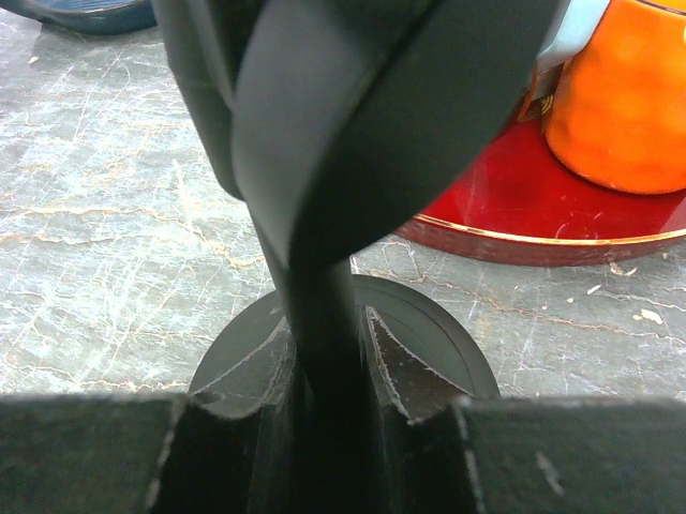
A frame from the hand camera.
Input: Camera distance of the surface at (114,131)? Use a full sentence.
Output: The distance between the lens and the surface at (114,131) is 27.0 centimetres.
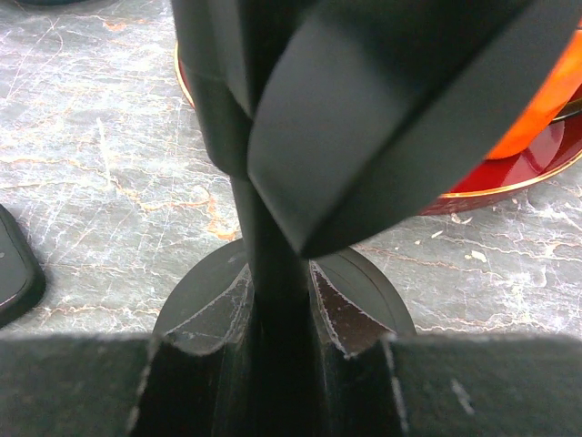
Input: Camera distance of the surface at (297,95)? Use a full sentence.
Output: The distance between the lens and the surface at (297,95) is 4.8 centimetres.
